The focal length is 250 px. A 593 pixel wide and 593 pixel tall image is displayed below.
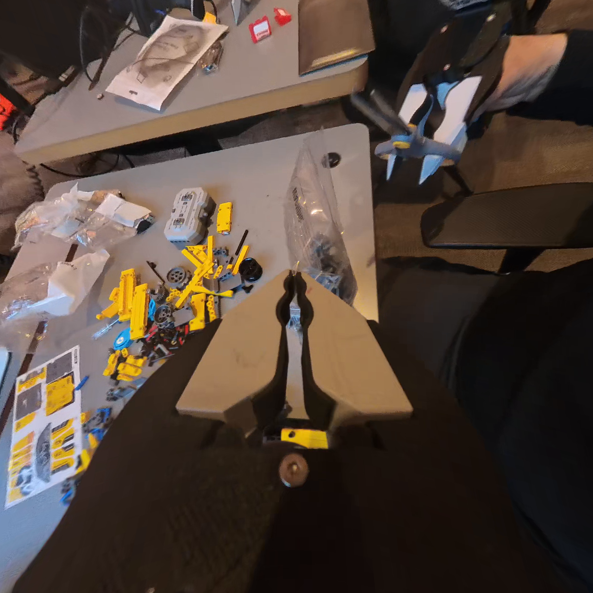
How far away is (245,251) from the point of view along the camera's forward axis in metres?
0.390

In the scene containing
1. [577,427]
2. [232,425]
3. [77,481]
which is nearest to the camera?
[232,425]

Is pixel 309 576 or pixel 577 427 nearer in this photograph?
pixel 309 576

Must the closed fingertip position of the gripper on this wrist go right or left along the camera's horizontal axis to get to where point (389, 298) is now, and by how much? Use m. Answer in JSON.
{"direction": "right", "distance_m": 0.156}

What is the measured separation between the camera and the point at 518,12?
1.848 ft

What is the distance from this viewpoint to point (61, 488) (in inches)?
13.31

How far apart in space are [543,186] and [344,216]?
10.96 inches

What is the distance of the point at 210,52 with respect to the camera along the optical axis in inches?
17.93

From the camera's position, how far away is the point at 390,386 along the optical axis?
0.071 meters

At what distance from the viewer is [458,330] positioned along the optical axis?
35.7 cm

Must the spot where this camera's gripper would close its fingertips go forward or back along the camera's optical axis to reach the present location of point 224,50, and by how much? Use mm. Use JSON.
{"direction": "forward", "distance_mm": 315}

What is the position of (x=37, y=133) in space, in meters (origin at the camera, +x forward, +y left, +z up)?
(0.543, 0.565, 0.356)

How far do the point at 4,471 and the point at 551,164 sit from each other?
178.5 cm

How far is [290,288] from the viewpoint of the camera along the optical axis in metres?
0.123

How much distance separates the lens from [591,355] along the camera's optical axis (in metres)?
0.200

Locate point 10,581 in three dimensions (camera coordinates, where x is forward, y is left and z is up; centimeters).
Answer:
(31.2, 35.9, -35.7)

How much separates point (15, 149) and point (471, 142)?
1573 millimetres

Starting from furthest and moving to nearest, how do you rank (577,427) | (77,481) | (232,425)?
1. (77,481)
2. (577,427)
3. (232,425)

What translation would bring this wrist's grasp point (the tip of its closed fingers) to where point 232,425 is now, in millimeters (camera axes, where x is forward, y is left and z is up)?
(-89, 16, -48)

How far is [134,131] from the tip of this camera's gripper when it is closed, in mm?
533

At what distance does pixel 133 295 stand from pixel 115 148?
1.231 feet

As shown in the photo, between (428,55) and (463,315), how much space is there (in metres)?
0.320

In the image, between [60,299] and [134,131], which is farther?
[134,131]

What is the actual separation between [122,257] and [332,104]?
4.853 ft

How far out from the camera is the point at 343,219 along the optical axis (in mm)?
374

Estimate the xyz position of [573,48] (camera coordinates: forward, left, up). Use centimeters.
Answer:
(25.6, -28.5, 25.6)
